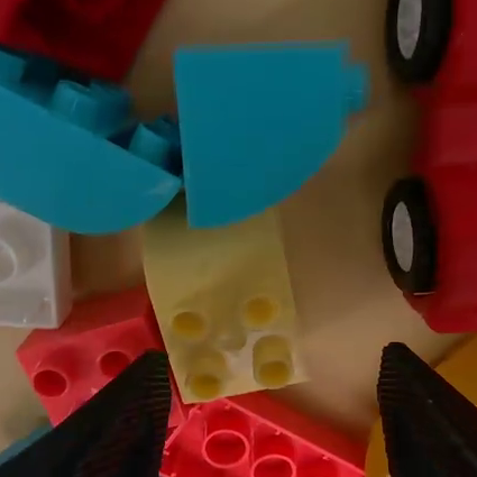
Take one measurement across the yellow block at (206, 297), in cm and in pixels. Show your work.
True size: about 3.1 cm
Edge pixels: (154, 307), (289, 282)
Apparent size = sqrt((289 - 154)^2 + (307 - 282)^2) = 137 px
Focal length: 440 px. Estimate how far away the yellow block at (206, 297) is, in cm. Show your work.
Distance = focal length * true size / apparent size = 440 * 3.1 / 137 = 10.0 cm
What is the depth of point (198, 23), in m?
0.10
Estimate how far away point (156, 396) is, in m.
0.08
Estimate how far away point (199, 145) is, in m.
0.08
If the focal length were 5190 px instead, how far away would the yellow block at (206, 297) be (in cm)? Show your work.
Distance = focal length * true size / apparent size = 5190 * 3.1 / 137 = 117.4 cm
